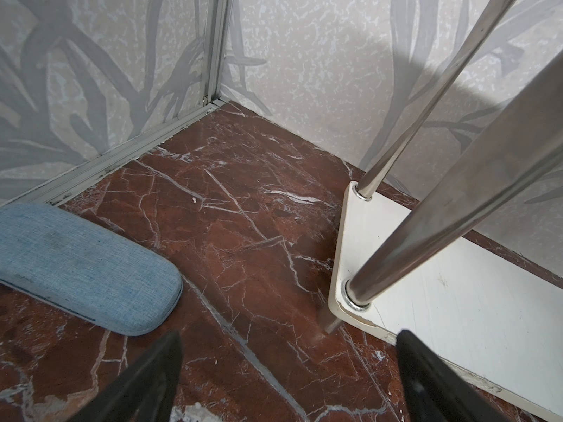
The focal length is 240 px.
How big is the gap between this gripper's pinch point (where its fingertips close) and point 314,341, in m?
0.174

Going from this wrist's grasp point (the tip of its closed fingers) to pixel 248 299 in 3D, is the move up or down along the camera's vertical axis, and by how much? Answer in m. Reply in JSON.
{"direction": "down", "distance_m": 0.037}

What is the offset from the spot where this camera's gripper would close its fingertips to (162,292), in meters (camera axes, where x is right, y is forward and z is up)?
(-0.102, 0.108, -0.013)

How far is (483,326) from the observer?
0.812 ft

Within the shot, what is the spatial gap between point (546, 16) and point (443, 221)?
0.457 meters

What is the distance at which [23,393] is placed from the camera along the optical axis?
0.165 metres

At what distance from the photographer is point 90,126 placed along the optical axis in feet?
1.129

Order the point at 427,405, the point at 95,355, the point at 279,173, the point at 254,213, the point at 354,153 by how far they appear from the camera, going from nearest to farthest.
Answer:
the point at 427,405
the point at 95,355
the point at 254,213
the point at 279,173
the point at 354,153

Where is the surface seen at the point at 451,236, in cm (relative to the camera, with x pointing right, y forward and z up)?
(10.5, 14.2, -1.5)

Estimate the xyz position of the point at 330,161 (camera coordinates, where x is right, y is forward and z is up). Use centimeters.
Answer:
(10.6, 50.5, 9.9)

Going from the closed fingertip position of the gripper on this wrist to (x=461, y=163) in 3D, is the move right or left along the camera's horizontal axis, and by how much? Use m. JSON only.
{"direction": "right", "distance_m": 0.102}

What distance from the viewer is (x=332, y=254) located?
13.17 inches

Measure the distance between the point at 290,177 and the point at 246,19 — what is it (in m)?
0.314

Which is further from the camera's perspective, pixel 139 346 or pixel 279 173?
pixel 279 173

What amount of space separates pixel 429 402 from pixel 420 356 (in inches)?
0.58

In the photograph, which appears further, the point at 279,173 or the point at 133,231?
the point at 279,173

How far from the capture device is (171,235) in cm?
27.3

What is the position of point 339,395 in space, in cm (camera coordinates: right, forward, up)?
(5.5, 22.2, -16.3)

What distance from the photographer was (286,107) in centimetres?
54.2

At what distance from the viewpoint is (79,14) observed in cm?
27.4

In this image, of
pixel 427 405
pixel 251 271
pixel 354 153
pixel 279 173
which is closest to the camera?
pixel 427 405

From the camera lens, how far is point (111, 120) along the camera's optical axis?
1.218ft

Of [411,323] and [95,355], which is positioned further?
[411,323]

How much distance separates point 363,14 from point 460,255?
0.404 m

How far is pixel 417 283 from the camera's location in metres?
0.257

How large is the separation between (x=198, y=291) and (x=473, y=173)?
0.796 feet

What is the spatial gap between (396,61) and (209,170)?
38.6 cm
